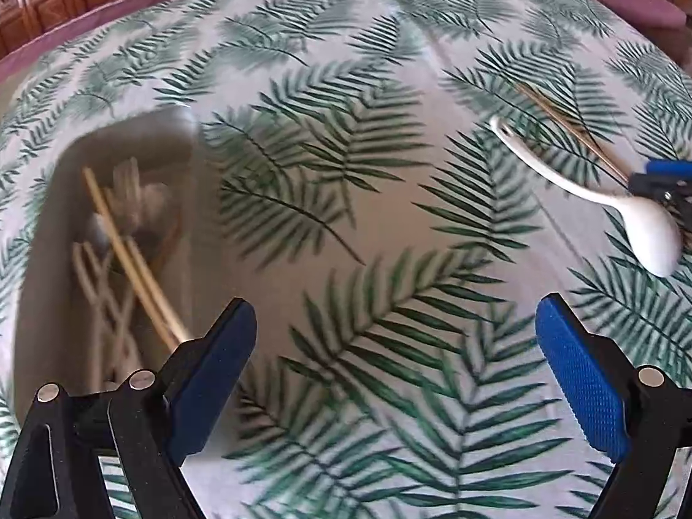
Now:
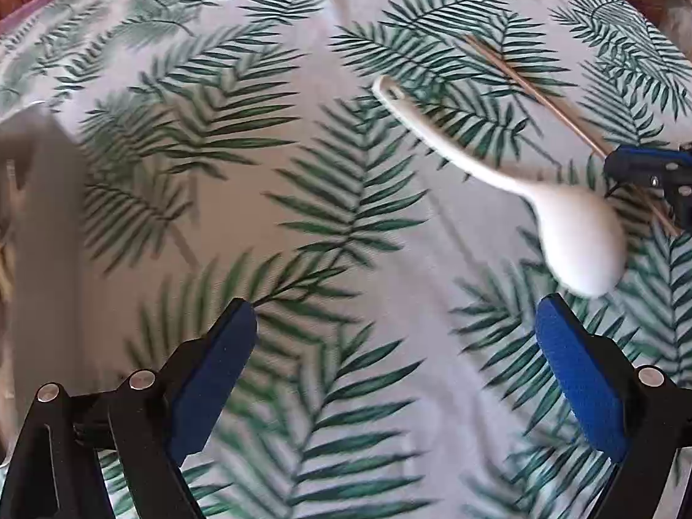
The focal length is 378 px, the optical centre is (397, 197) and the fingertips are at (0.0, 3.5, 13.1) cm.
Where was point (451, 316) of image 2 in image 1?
[570, 296]
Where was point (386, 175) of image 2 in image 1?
[510, 192]
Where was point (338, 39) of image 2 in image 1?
[446, 81]
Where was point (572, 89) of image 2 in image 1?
[629, 129]
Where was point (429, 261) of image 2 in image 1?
[550, 256]
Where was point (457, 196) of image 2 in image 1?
[562, 208]
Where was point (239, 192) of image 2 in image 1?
[392, 202]
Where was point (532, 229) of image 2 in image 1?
[615, 233]
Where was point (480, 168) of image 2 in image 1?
[575, 187]
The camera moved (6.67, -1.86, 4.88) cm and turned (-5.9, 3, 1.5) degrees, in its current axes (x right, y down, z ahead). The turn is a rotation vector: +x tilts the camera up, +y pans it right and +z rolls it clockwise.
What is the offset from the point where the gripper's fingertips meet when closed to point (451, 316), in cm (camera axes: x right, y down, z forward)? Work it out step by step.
In image 1: (570, 296)
Lens distortion: too large to triangulate
Estimated depth ≈ 15.9 cm
Right of the camera ≈ 2.4 cm
Down from the camera ≈ 5.2 cm
From the fingertips = (right, down, depth) - fingertips = (2.4, 5.2, 15.9) - (0.0, 3.5, 13.1) = (2.4, 1.7, 2.8) cm
If I closed now, would that point be between the fingertips? no
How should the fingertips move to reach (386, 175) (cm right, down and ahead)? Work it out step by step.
In image 1: (510, 192)
Lens distortion: small
Without the rotation = (510, 192) rotated by (5.9, -3, -1.5) degrees = (489, 151)
Disparity in x = 489 - 386 = 103 px
Pixels from centre = 489 - 397 = 92 px
Depth = (focal length × move right - pixels from centre × move ahead) / disparity = (378 × 6.67 - 92 × 4.88) / 103 = (2521.26 - 448.96) / 103 = 2072.3 / 103 = 20.1 cm
Right of the camera = (x - centre x) × depth / focal length = (386 - 397) × 20.1 / 378 = -0.6 cm
Down from the camera = (y - centre y) × depth / focal length = (175 - 197) × 20.1 / 378 = -1.2 cm
From the fingertips = (right, down, depth) - fingertips = (-0.6, -1.2, 20.1) - (0.0, 3.5, 13.1) = (-0.6, -4.7, 7.0) cm
If I closed now, would that point be between the fingertips? no
